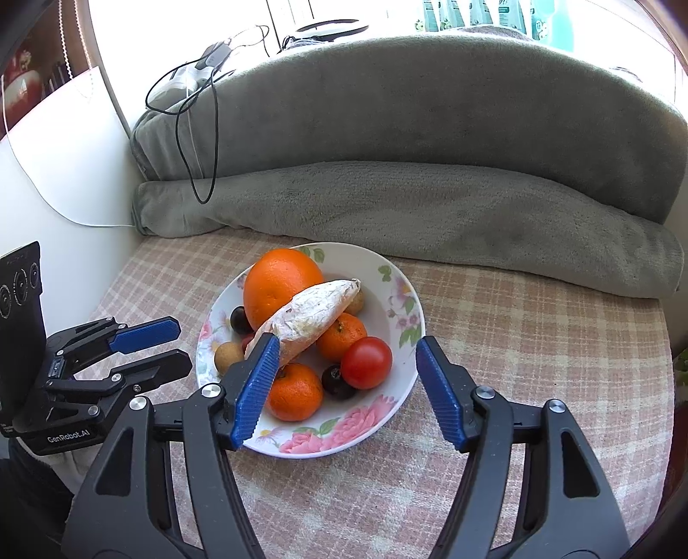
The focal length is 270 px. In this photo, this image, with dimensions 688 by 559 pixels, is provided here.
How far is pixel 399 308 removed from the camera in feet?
0.621

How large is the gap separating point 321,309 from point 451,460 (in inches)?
5.25

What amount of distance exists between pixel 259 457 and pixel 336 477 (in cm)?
6.0

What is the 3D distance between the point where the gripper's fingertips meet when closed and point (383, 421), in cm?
5.2

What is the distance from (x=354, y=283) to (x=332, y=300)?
0.079ft

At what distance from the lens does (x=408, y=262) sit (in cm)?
25.2

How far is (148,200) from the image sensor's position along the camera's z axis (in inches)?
15.30

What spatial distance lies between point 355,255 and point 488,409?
0.176 meters

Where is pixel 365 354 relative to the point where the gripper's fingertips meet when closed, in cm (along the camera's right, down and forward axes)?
(1.1, 1.3, 2.2)

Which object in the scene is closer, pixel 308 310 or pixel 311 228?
pixel 308 310

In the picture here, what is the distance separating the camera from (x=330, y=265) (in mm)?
237

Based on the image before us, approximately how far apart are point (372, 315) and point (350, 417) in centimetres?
8.2

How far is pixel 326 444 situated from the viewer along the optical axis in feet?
0.430

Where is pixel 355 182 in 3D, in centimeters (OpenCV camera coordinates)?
(0.9, -8.7, 24.9)

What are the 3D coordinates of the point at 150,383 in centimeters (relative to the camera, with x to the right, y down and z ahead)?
(-11.0, 6.3, 10.9)

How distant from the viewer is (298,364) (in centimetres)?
16.7

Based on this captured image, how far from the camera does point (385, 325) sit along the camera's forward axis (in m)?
0.191

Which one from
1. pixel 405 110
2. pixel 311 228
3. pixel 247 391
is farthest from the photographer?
pixel 311 228

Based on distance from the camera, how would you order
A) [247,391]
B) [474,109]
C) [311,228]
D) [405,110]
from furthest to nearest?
[311,228] > [405,110] > [474,109] > [247,391]

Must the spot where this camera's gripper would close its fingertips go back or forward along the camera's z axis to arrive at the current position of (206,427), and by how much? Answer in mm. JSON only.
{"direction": "back", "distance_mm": 73}

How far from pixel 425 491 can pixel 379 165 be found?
0.270 meters

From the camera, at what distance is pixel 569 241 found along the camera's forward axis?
16.7 cm

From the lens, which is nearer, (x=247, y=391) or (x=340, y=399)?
(x=247, y=391)

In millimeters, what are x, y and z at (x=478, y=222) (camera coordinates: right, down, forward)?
(115, -42, 207)

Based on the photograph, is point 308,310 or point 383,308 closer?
point 308,310

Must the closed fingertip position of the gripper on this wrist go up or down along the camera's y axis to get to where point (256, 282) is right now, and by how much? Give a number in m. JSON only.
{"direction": "up", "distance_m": 0.029}

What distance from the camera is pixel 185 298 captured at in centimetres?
28.5
